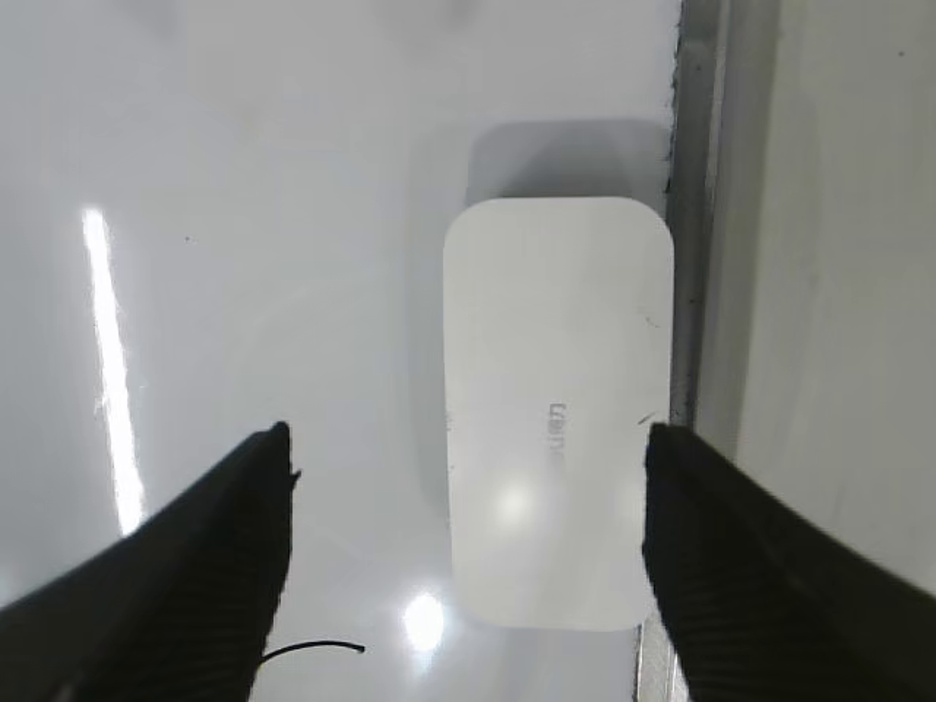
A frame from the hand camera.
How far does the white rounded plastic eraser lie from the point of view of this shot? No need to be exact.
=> I'd estimate 19 centimeters.
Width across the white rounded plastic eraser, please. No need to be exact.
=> It measures about 6 centimeters.
